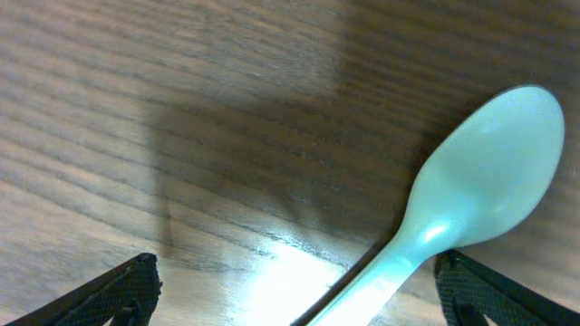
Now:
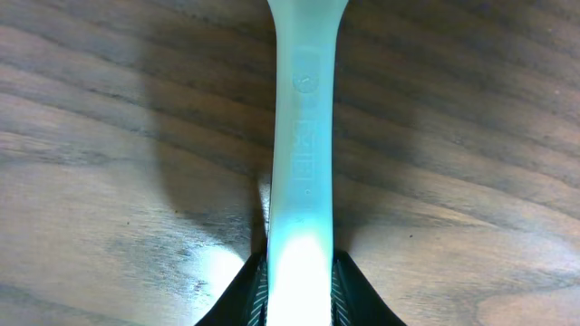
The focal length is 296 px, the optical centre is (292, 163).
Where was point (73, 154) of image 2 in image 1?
[207, 263]
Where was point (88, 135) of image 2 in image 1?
[220, 251]
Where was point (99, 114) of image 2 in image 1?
[231, 237]
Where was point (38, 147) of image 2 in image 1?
[185, 256]
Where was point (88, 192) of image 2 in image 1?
[209, 291]
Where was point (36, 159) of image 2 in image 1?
[181, 265]
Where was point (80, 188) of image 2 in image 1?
[204, 288]
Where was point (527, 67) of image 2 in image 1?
[554, 219]
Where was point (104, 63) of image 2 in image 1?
[243, 206]
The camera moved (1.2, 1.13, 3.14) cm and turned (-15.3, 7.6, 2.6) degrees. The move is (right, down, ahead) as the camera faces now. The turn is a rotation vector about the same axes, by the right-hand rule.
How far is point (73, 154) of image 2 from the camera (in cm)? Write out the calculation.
Same point in image 1: (207, 263)
Lens distortion: small
Corrected for the turn = (207, 263) rotated by (15.3, -7.6, -2.6) degrees = (171, 187)
Shift in x = 171 − 73 = 98 px
Pixels from centre = 171 − 292 = -121 px
Depth = (focal length × move right − pixels from centre × move ahead) / shift = (296 × 1.2 − (-121) × 3.14) / 98 = (355.2 − (-379.94)) / 98 = 735.14 / 98 = 7.5 cm
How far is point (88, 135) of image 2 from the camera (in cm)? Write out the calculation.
Same point in image 1: (220, 251)
Lens distortion: small
Corrected for the turn = (220, 251) rotated by (15.3, -7.6, -2.6) degrees = (183, 175)
Shift in x = 183 − 88 = 95 px
Pixels from centre = 183 − 292 = -109 px
Depth = (focal length × move right − pixels from centre × move ahead) / shift = (296 × 1.2 − (-109) × 3.14) / 95 = (355.2 − (-342.26)) / 95 = 697.46 / 95 = 7.3 cm
